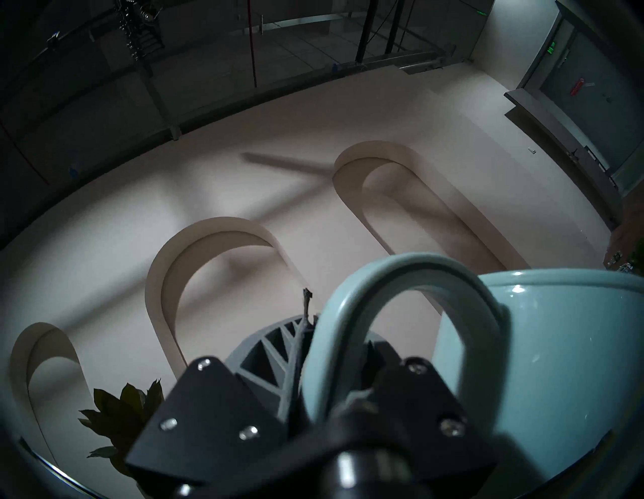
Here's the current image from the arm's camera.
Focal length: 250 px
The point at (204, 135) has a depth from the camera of 175 cm.
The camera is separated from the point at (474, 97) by 264 cm.
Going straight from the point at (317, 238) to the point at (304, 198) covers 29 cm.
